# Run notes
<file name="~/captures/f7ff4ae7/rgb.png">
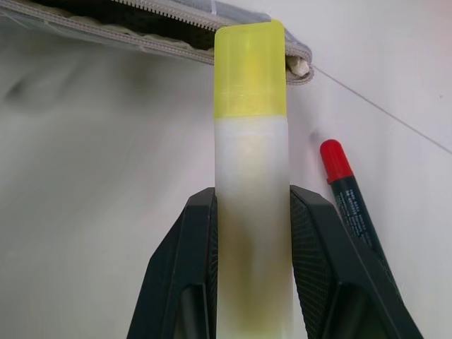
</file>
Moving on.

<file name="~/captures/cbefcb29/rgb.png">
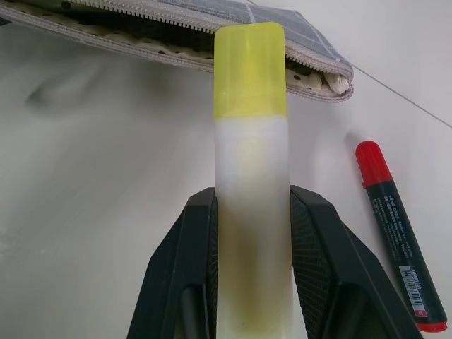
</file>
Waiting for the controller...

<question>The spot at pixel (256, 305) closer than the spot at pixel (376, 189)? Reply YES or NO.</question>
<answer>YES</answer>
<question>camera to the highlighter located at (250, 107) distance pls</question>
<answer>approx. 3.5 inches</answer>
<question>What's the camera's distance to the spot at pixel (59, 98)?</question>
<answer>approx. 7.1 inches</answer>
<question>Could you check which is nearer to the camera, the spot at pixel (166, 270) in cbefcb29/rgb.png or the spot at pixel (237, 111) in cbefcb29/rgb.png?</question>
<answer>the spot at pixel (166, 270) in cbefcb29/rgb.png</answer>
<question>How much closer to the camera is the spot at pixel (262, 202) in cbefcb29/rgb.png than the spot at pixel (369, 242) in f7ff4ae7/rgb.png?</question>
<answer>4.2 inches</answer>
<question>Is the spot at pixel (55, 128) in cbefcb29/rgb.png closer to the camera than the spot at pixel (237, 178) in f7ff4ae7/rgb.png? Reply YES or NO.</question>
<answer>NO</answer>
